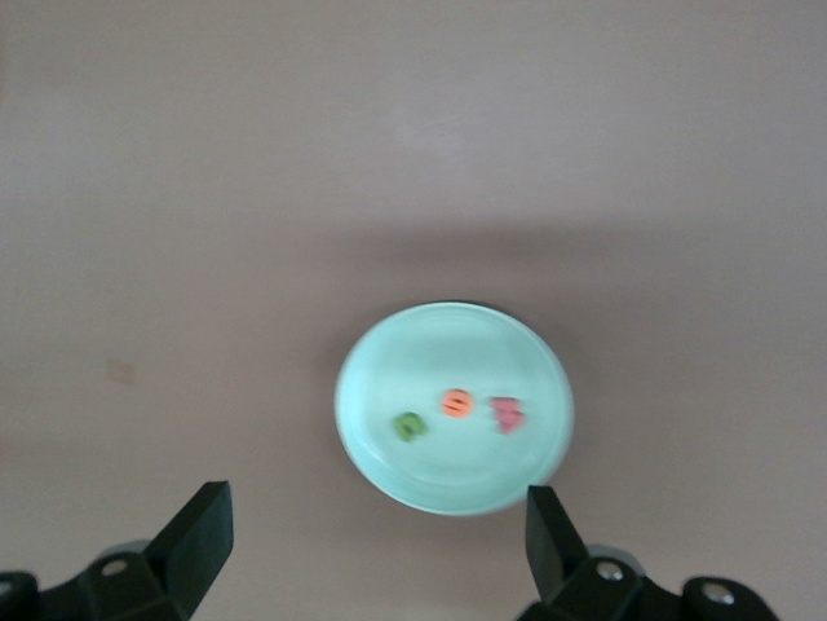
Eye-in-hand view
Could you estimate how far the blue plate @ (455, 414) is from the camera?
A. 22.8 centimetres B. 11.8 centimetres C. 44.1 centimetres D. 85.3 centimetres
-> C
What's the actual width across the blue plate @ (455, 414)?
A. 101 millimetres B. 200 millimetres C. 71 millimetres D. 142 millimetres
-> B
